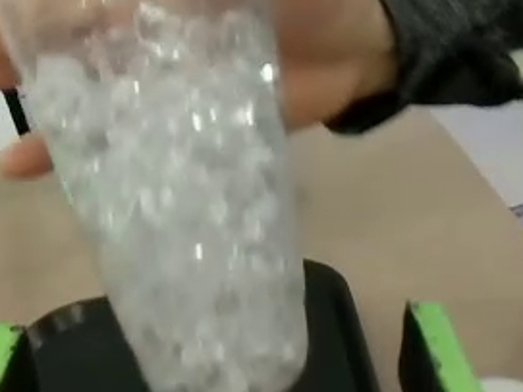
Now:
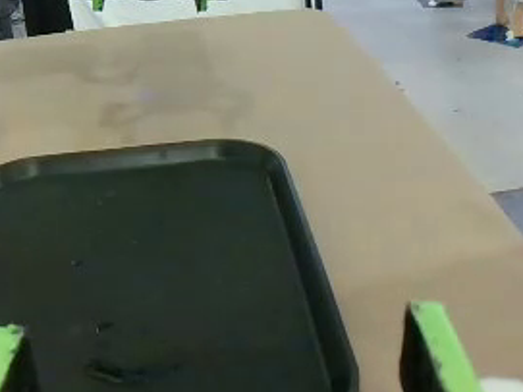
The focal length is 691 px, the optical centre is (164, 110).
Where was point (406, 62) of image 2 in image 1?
hidden
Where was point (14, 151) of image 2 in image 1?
[63, 288]
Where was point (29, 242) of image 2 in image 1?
out of view
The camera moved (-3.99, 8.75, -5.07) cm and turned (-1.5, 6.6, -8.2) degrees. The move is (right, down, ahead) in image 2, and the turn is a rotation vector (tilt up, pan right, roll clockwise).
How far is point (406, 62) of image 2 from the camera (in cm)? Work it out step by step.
Match in image 1: hidden, so can't triangulate
Depth: about 338.6 cm
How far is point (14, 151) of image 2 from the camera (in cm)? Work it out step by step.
Match in image 1: (63, 288)
Lens distortion: too large to triangulate
Depth: about 64.7 cm
